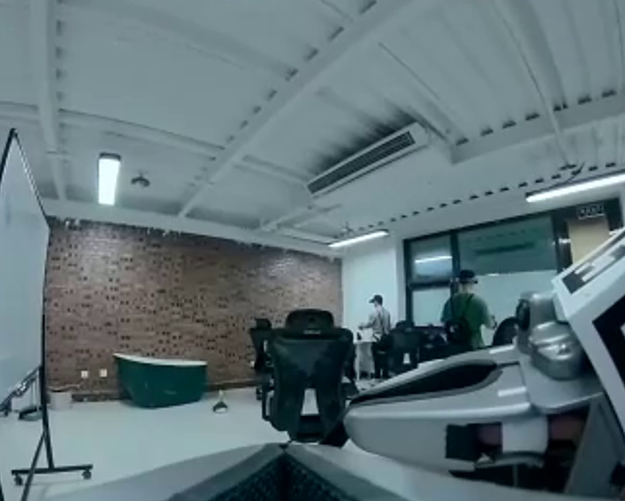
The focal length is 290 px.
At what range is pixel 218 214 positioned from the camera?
181.06 inches

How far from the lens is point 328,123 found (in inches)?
108.18

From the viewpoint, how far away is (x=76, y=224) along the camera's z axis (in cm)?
330.1

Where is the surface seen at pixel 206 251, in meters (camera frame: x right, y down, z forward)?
(-1.673, -0.017, 4.502)

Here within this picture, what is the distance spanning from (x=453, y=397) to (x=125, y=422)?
11.461 ft

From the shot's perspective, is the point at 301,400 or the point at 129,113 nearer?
the point at 301,400

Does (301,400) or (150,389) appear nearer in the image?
(301,400)

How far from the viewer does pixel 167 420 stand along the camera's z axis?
2.617m

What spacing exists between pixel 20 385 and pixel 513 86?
366.6cm

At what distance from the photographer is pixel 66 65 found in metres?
1.606

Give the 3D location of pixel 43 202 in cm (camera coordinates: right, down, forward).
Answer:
(-349.7, -79.5, 302.4)

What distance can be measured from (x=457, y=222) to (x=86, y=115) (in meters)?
5.084

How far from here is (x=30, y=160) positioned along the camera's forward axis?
2477 mm

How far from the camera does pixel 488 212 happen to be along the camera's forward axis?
435.7cm

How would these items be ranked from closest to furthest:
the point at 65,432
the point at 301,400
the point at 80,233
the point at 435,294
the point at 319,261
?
the point at 301,400
the point at 65,432
the point at 80,233
the point at 435,294
the point at 319,261

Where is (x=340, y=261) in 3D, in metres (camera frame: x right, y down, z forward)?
(0.593, 0.215, 6.187)

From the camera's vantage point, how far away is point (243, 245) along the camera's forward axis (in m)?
4.964

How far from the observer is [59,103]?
194.0cm

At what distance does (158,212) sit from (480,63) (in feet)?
13.897

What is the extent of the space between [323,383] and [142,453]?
169.8cm

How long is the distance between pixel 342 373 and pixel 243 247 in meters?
3.640

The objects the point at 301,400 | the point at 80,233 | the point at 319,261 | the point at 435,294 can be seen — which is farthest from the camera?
the point at 319,261
